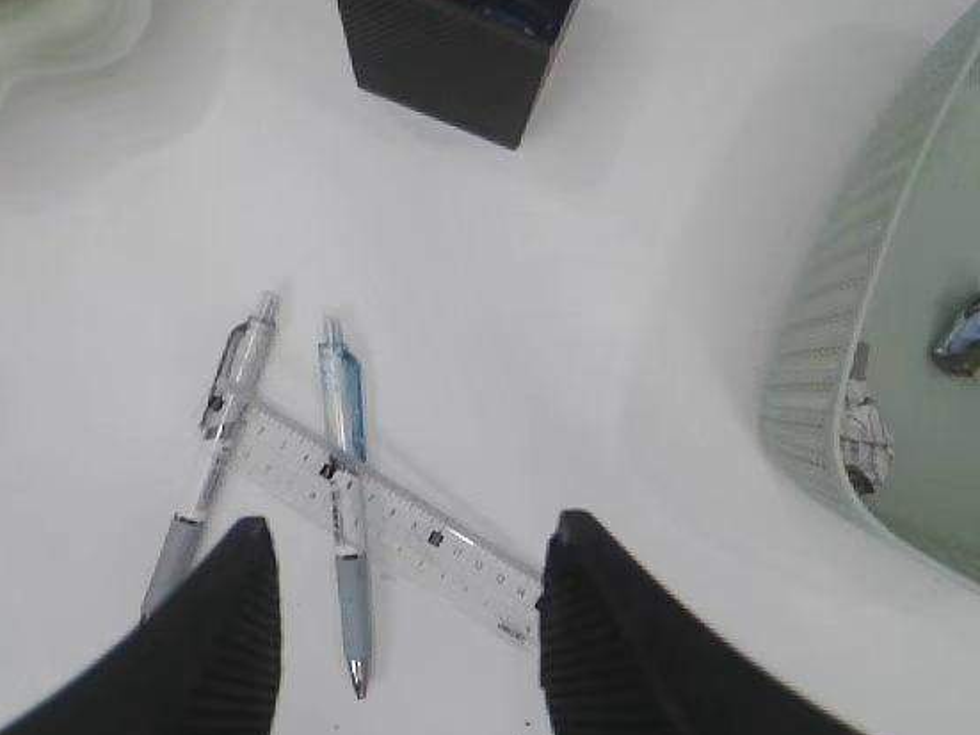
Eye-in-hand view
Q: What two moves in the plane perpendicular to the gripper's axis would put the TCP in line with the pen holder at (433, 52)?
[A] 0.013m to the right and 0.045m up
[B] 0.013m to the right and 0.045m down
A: A
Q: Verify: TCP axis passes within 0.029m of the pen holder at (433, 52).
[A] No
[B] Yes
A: A
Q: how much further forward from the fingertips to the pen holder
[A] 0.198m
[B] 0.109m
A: A
